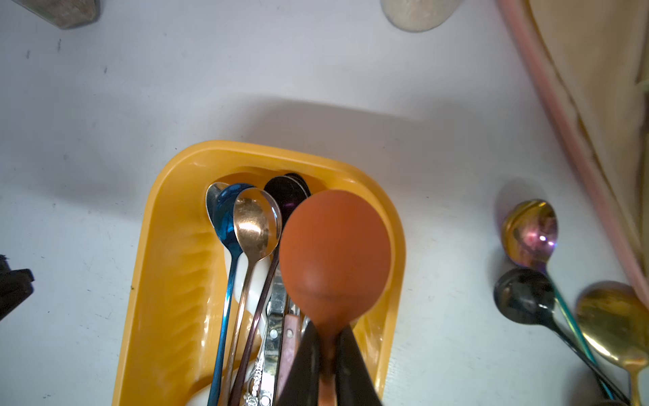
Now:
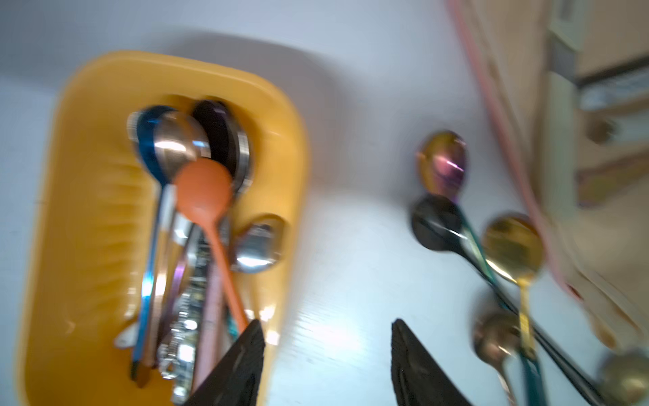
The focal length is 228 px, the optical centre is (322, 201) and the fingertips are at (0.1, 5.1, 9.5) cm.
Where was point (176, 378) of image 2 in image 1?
out of view
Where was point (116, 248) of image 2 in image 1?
[187, 314]
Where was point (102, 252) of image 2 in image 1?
[177, 322]
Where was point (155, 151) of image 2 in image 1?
[234, 227]
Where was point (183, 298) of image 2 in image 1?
[255, 369]
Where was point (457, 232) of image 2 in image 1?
[548, 307]
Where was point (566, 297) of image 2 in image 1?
out of view
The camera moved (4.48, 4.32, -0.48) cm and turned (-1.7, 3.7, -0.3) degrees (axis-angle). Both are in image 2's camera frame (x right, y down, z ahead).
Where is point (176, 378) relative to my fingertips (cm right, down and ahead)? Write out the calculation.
Match in image 1: out of view, so can't triangulate
Depth by eye ≈ 17.5 cm
Right of the camera ≈ -11.3 cm
Down from the camera ≈ 12.7 cm
Offset = (right, down, depth) − fingertips = (-11.3, 12.7, 17.5) − (0.1, 5.1, 9.5) = (-11.4, 7.6, 8.0) cm
Between the fingers? no
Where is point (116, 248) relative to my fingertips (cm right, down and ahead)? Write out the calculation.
Match in image 1: (187, 314)
Lens distortion: small
With the camera's turn undone = (187, 314) rotated by (1.7, -3.7, 0.3) degrees = (168, 309)
Parallax in y = 309 − 248 = 61 px
Pixels from centre = 309 − 201 = 108 px
Depth = (focal length × move down − pixels from centre × move ahead) ÷ parallax = (228 × 4.32 − 108 × (-0.48)) ÷ 61 = (984.96 − (-51.84)) ÷ 61 = 1036.8 ÷ 61 = 17.0 cm
Right of the camera ≈ -15.5 cm
Down from the camera ≈ 3.2 cm
Offset = (right, down, depth) − fingertips = (-15.5, 3.2, 17.0) − (0.1, 5.1, 9.5) = (-15.6, -1.9, 7.5) cm
Between the fingers? no
